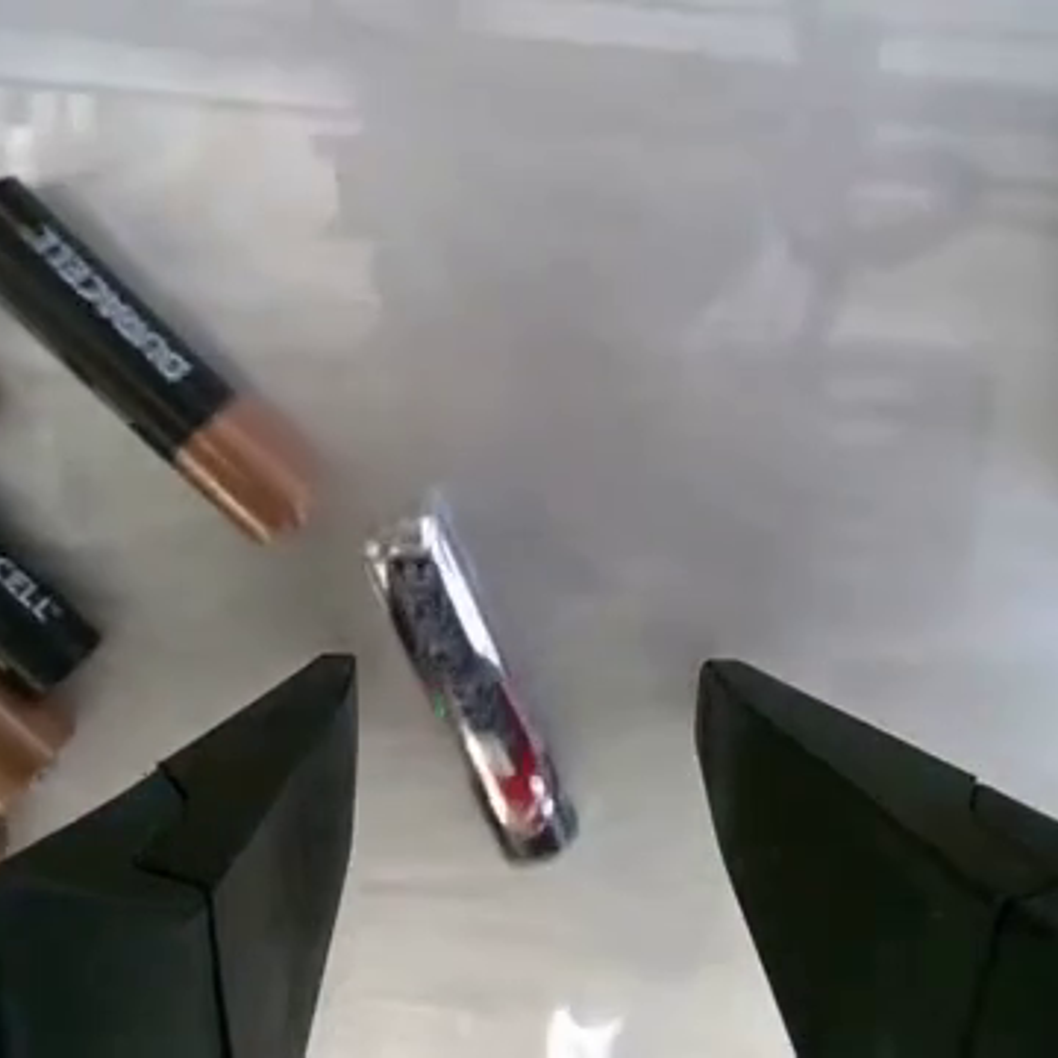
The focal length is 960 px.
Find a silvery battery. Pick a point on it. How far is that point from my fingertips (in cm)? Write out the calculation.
Where the fingertips would meet: at (502, 706), depth ≈ 11.0 cm
Silvery battery: at (468, 686), depth ≈ 10.8 cm
Forward = object depth - fingertip depth = 10.8 - 11.0 = -0.2 cm
Right of the fingertips ≈ -0.4 cm
Down from the fingertips ≈ -0.2 cm
Distance = sqrt(forward^2 + right^2 + down^2) = sqrt((-0.2)^2 + (-0.4)^2 + (-0.2)^2) = 0.5 cm
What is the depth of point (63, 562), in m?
0.110
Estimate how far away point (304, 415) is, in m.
0.103
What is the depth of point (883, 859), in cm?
6.7
